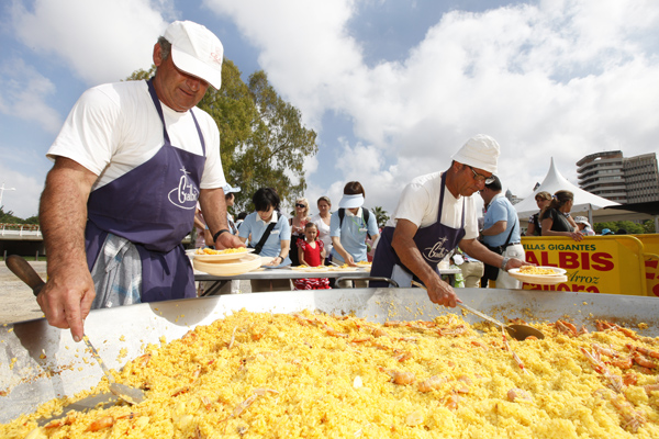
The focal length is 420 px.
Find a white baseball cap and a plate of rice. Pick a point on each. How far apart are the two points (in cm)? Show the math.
White baseball cap: at (196, 51), depth ~ 135.4 cm
Plate of rice: at (221, 254), depth ~ 134.8 cm
Difference in the image plane ~ 65.3 cm
Depth difference = 135.4 - 134.8 = 0.6 cm
Distance = sqrt(difference in the image plane**2 + depth difference**2) = sqrt(65.3**2 + 0.6**2) = 65.3 cm
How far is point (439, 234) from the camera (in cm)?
199.2
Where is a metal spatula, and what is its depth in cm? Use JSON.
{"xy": [36, 288], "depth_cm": 97.1}
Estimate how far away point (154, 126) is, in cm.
135.8
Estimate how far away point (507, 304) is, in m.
1.62
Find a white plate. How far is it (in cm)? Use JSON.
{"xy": [230, 266], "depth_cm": 133.9}
